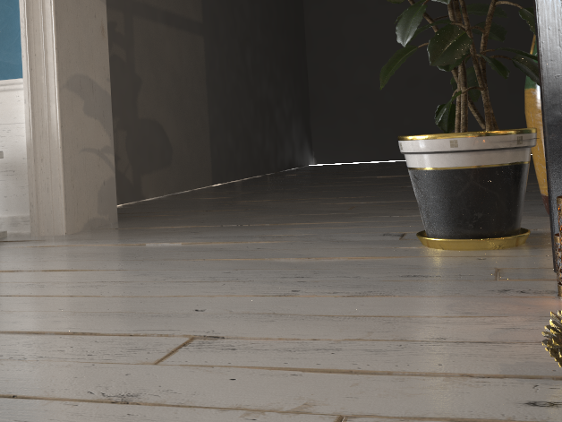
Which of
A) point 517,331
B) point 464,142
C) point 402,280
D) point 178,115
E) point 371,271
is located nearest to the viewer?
point 517,331

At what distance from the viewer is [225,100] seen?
6020 mm

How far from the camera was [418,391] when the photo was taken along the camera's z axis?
0.99 m

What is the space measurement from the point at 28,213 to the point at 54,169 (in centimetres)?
22

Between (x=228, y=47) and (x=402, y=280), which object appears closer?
(x=402, y=280)

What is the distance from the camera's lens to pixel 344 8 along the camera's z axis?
8.56m

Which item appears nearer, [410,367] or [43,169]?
[410,367]

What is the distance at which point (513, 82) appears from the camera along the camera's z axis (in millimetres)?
8196

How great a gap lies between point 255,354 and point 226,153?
4909 mm

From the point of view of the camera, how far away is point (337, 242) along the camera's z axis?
232cm

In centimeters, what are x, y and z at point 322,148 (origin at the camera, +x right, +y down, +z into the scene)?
(46, -69, 879)

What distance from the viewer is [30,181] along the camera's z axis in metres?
2.92

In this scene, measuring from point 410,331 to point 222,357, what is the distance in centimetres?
30

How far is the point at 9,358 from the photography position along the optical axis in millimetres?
1215

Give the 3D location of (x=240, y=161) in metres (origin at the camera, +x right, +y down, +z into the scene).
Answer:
(-0.33, -0.39, 6.33)

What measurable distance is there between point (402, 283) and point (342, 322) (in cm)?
33

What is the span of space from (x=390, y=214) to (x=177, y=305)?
159 cm

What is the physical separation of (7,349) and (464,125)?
1.31 metres

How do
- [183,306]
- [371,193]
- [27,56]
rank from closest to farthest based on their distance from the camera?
1. [183,306]
2. [27,56]
3. [371,193]

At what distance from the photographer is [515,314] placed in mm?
1332

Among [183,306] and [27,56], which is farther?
[27,56]

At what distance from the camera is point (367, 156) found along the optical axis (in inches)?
341

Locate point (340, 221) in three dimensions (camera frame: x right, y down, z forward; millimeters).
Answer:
(210, 36, 2849)
